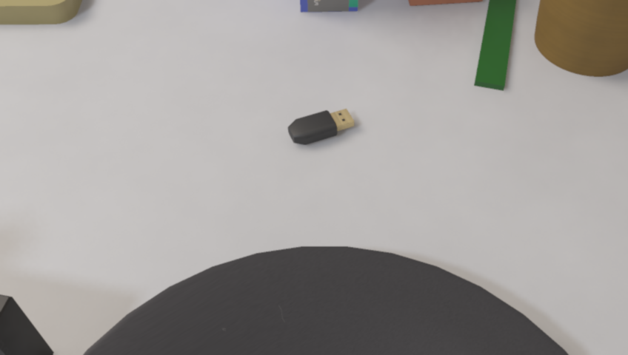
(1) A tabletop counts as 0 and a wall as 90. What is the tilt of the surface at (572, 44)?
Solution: About 84°.
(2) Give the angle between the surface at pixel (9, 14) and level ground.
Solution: About 90°.
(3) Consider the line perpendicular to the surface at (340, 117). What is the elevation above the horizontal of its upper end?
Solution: About 90°.
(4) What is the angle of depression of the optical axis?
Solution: About 50°.
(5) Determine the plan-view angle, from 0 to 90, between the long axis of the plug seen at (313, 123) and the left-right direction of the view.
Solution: About 22°.
